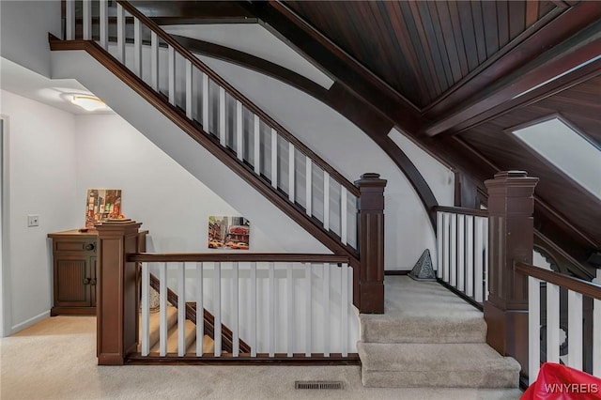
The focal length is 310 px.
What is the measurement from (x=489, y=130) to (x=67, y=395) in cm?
379

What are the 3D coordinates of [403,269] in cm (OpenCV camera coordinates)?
(121, 81, 361)

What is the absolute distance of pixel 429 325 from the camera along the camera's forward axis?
233 cm

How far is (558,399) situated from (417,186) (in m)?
2.63

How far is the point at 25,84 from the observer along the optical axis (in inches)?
108

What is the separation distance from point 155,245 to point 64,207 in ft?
3.70

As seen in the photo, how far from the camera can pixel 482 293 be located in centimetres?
265

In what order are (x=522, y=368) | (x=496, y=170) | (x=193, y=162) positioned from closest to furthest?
(x=522, y=368) → (x=193, y=162) → (x=496, y=170)

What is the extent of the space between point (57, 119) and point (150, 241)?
5.73ft

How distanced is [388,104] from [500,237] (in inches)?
71.5

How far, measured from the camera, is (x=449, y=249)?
3.23m

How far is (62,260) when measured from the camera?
135 inches

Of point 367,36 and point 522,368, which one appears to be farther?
point 367,36

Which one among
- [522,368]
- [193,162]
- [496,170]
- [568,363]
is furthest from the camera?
[496,170]

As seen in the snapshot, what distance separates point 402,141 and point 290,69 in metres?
1.52

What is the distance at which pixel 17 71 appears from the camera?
2473mm

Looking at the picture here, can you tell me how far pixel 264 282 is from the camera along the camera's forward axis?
372 cm

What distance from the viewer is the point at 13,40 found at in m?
2.30

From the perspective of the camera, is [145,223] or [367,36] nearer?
[367,36]

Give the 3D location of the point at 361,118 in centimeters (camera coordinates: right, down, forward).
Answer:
(69, -92, 348)

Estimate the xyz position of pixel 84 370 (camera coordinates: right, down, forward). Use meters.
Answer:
(-1.57, 1.24, 2.23)

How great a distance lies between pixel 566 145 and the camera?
98.3 inches
